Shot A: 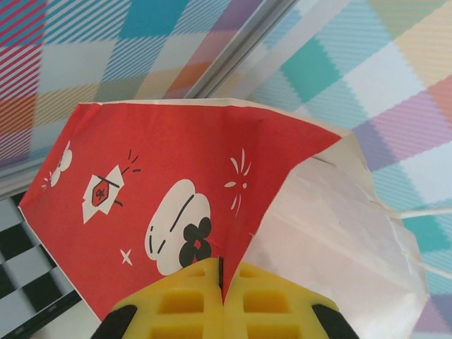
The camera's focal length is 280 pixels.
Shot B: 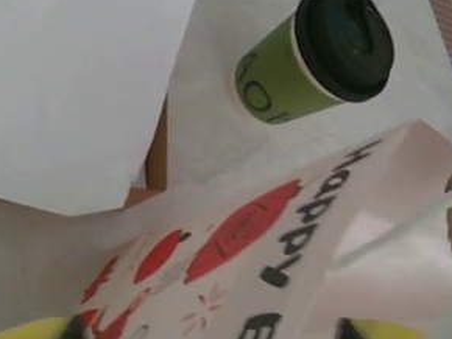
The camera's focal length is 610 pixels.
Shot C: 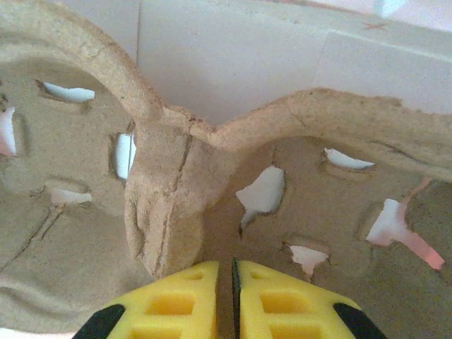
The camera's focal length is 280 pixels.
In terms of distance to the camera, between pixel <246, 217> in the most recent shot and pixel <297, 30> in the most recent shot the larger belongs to pixel <246, 217> in the most recent shot.
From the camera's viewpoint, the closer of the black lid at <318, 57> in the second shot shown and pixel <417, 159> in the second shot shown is pixel <417, 159> in the second shot shown.
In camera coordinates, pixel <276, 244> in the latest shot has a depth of 12.5 centimeters.
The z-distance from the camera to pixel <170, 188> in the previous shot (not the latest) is 45.2 centimeters.
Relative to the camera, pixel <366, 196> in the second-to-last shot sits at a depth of 18.9 centimeters.
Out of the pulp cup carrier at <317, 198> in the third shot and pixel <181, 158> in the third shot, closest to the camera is pixel <181, 158> in the third shot.
